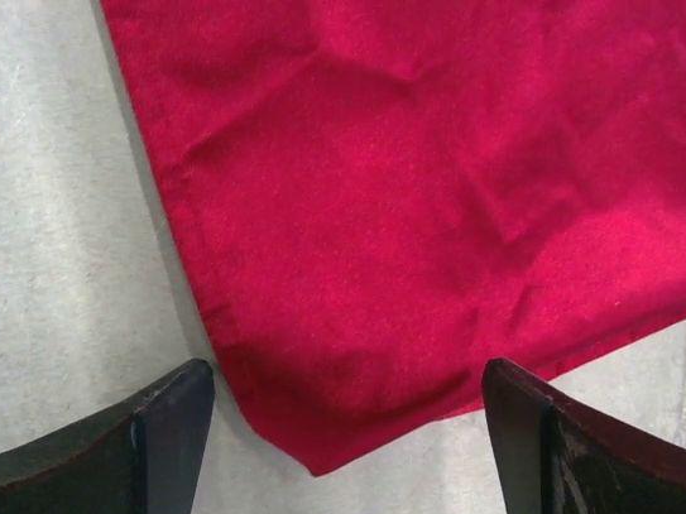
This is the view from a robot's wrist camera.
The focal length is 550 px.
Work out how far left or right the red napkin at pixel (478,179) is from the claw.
4.0 centimeters right

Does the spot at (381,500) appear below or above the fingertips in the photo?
below

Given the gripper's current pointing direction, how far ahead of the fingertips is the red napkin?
5.6 centimeters

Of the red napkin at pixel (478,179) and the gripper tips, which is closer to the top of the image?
the red napkin at pixel (478,179)

